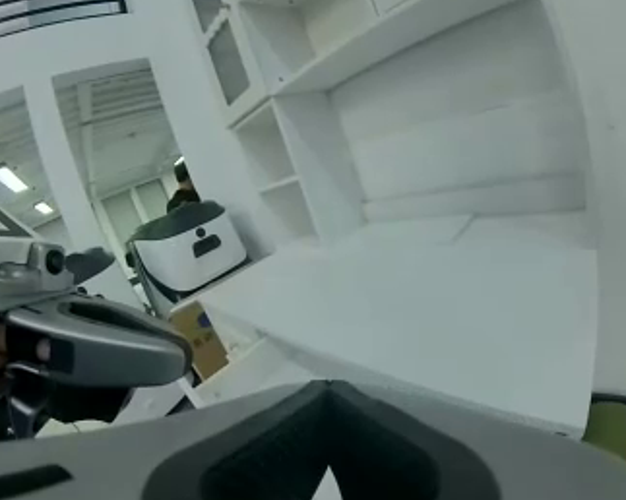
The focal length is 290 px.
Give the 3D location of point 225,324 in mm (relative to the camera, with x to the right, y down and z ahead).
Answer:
(-256, 220, 836)

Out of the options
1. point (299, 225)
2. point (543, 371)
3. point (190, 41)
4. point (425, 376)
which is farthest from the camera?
point (190, 41)

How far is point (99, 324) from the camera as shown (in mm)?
145

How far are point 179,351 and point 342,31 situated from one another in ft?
3.225

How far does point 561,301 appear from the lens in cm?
33.0

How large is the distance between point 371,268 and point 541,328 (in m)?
0.408

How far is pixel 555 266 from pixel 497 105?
0.428 meters

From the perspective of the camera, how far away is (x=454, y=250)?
607 millimetres

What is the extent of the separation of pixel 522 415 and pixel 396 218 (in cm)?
77.3

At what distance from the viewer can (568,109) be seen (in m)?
0.474

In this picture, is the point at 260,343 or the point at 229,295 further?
the point at 229,295

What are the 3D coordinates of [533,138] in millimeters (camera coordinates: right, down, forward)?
(523, -262, 560)

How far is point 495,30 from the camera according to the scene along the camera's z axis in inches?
19.87

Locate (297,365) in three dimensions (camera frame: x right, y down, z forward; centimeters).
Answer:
(-3.7, 26.3, 64.6)

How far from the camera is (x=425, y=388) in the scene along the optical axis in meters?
0.310

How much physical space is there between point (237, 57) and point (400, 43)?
0.512m

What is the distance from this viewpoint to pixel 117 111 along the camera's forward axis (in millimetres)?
2820

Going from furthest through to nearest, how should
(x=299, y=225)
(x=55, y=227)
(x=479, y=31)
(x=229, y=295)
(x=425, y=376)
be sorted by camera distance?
(x=55, y=227)
(x=299, y=225)
(x=229, y=295)
(x=479, y=31)
(x=425, y=376)

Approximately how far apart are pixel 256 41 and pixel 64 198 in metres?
1.806

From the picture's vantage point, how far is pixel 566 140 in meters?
0.505

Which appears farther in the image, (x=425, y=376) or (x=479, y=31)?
(x=479, y=31)

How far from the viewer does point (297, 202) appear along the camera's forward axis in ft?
3.731

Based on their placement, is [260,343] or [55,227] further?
[55,227]
